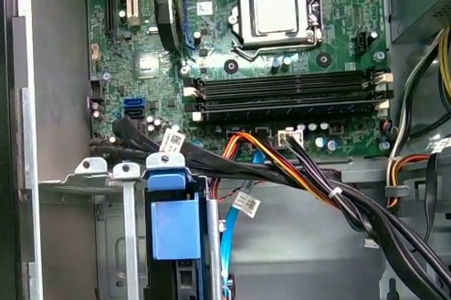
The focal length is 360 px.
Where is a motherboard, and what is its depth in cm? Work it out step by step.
Pixel: (209, 60)
Opposite edges: (90, 69), (387, 69)
Size in the image = 387 − 90 = 297 px
Actual size ≈ 24.3 cm
Depth = focal length × actual size / size in the image = 360 × 24.3 / 297 = 29.5 cm
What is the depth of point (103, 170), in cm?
16.5
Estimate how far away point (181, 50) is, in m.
0.299
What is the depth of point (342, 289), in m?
0.307
